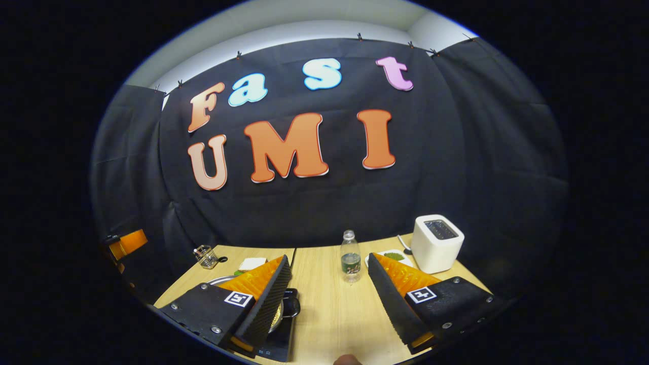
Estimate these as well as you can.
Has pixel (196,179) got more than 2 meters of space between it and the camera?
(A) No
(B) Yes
A
